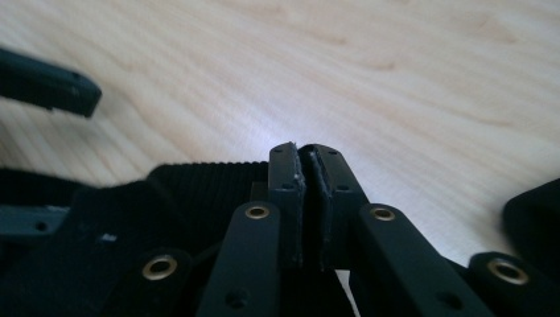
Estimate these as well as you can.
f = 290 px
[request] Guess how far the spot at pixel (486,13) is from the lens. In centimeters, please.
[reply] approx. 18.1 centimeters
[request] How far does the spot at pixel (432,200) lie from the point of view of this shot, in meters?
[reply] approx. 0.124 meters
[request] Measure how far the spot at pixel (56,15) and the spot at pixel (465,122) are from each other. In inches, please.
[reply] approx. 10.4 inches
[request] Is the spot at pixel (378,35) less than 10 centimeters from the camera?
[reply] no
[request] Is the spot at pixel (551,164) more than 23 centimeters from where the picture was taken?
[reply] no
